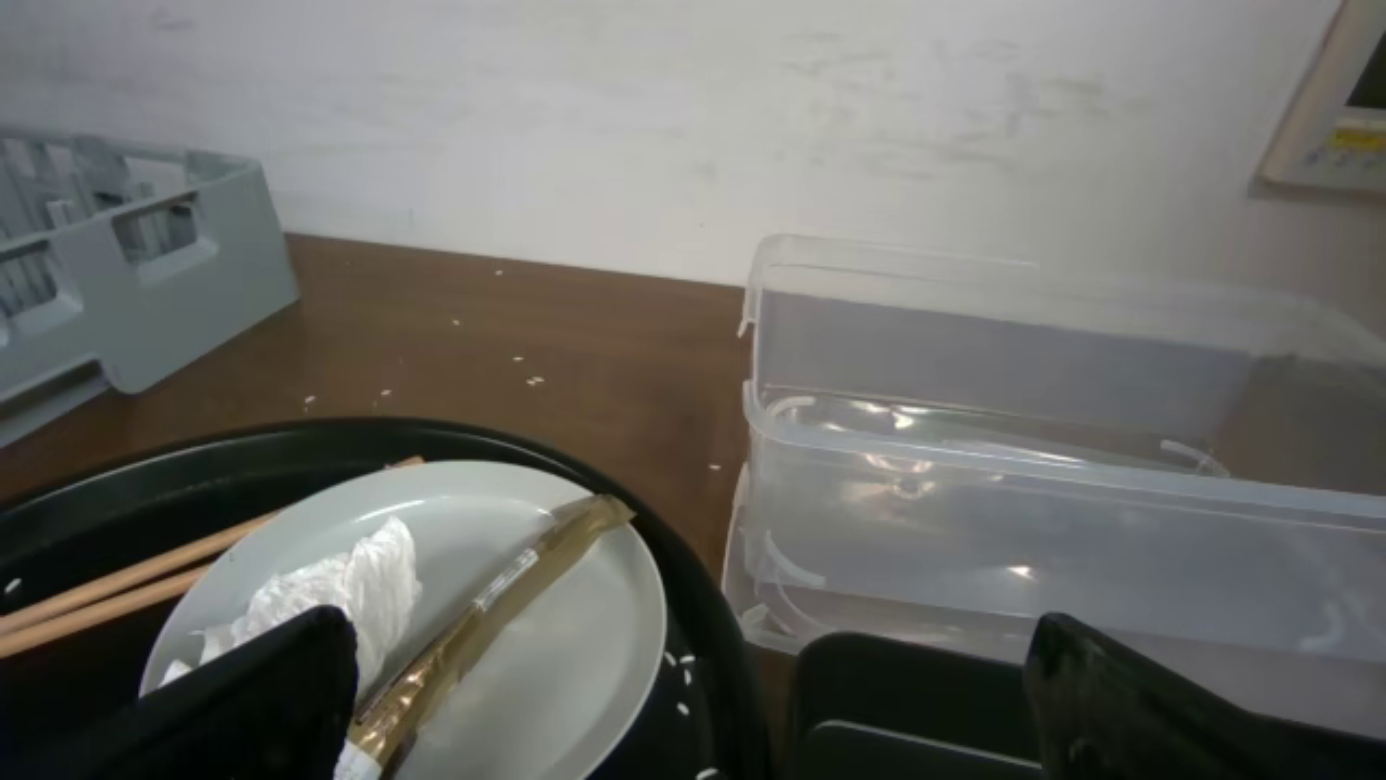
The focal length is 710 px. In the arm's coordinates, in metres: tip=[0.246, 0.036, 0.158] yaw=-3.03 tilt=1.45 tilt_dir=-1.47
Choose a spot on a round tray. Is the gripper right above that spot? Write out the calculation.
Round tray: pixel (161, 499)
Spot straight below the gripper: below the image
Gap right in the image ≈ -0.251 m
Gap up in the image ≈ 0.201 m
Image right, in the arm's axes = (cos(yaw), sin(yaw)) = (cos(-3.03), sin(-3.03)) = (-0.994, -0.111)
Image up, in the arm's axes = (-sin(yaw), cos(yaw)) = (0.111, -0.994)
Move = gap right · image right + gap up · image up = -0.251 · (-0.994, -0.111) + 0.201 · (0.111, -0.994) = (0.272, -0.172) m
Target = tip + move = (0.246, 0.036) + (0.272, -0.172) = (0.518, -0.136) m
Distance to move = √(0.272² + (-0.172)²) = 0.322 m
Lined up (within 0.02 m)? 0.322 ≥ 0.02, so no
